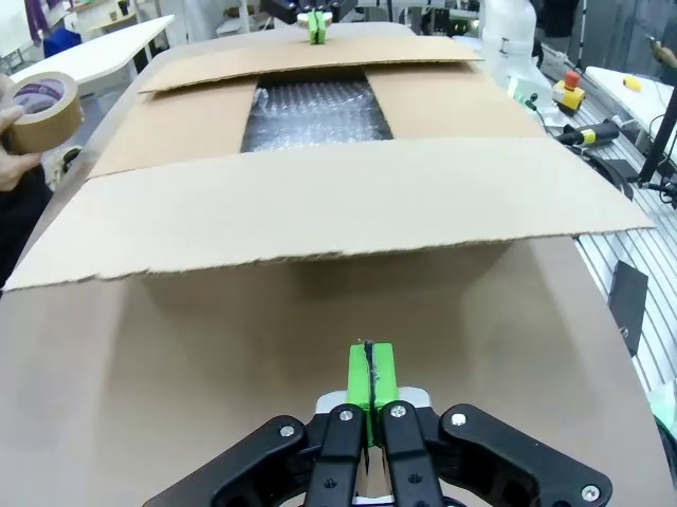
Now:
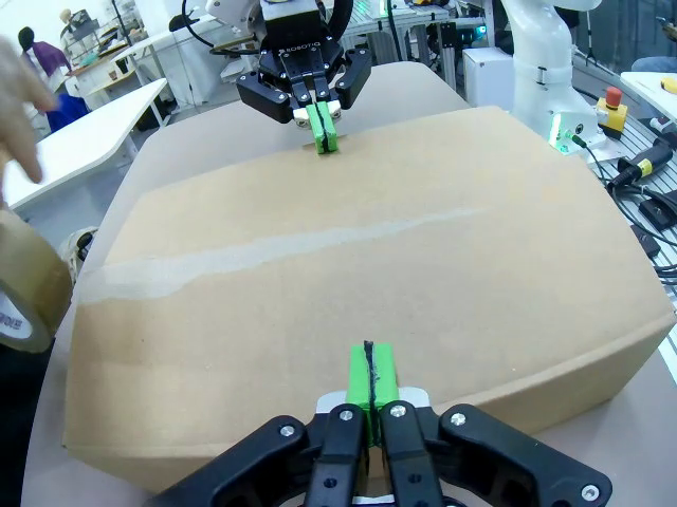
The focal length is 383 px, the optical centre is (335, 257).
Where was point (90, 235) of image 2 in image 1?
[77, 151]
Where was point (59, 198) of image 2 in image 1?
hidden
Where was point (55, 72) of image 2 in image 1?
[57, 6]
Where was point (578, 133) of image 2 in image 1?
[532, 100]
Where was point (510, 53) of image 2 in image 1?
hidden
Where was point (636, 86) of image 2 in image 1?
[599, 79]
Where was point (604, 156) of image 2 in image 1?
[553, 123]
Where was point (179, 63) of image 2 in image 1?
[179, 12]
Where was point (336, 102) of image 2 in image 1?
[330, 14]
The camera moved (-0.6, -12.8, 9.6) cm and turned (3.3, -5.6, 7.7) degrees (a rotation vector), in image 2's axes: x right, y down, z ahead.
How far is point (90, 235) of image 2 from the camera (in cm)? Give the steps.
In image 1: (77, 151)
Lens distortion: too large to triangulate
Depth ≈ 125.7 cm
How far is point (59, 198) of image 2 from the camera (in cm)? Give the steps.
In image 1: hidden, so can't triangulate
Depth ≈ 270.7 cm
